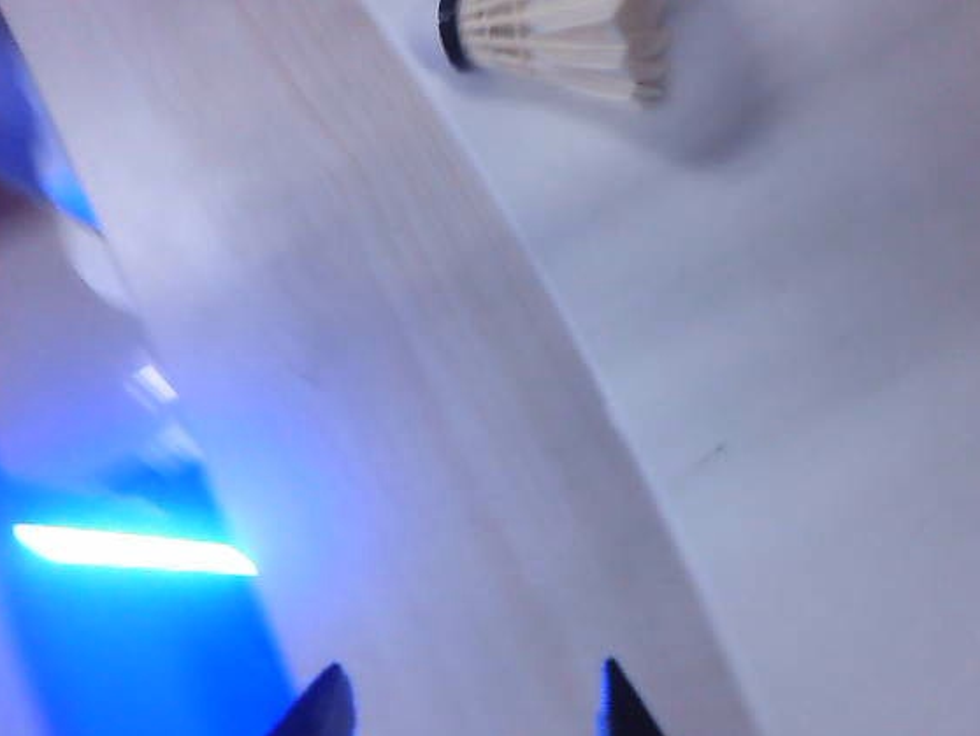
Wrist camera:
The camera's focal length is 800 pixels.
> How far is it, along the gripper's heading, from the fingertips to the shuttlecock at (569, 16), in meters? Leave out the unit.
0.21
> L/R offset to the shuttlecock at (569, 16) from the tips, in meters?
0.01 right
> Up or down, and how much, to bring the fingers in line with the shuttlecock at (569, 16) in the wrist camera picture, in meters?
0.04 up
